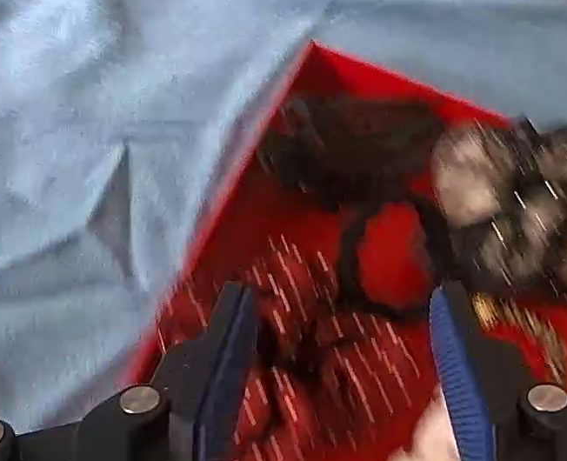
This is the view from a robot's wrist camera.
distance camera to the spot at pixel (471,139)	230 millimeters
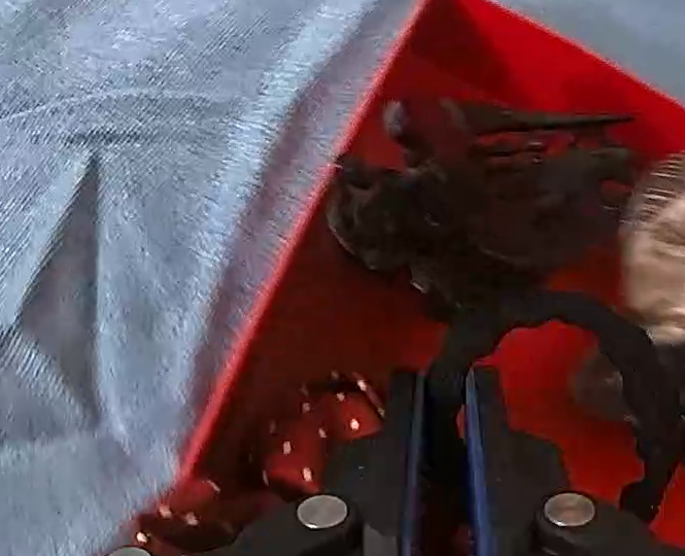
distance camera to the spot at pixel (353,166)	128 millimeters
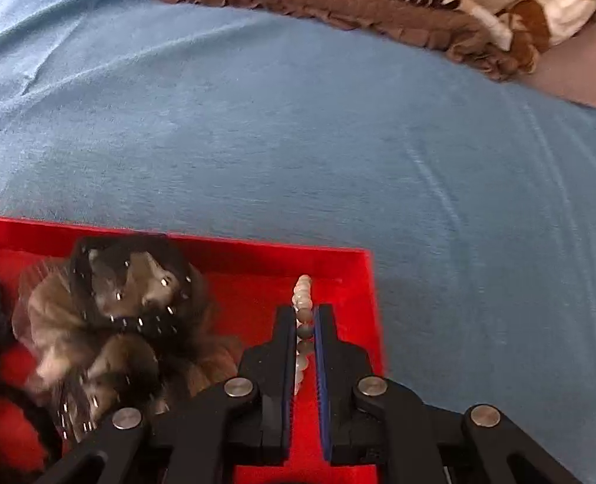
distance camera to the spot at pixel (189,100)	225 millimeters
